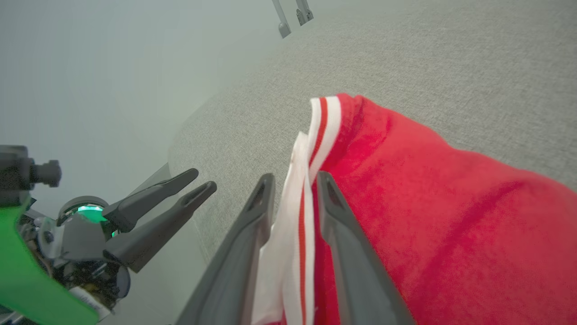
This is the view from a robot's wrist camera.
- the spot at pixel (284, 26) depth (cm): 96.7
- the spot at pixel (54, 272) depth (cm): 12.4
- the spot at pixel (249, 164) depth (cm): 26.0
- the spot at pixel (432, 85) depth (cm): 21.6
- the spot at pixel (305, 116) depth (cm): 26.7
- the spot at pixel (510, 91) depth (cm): 17.7
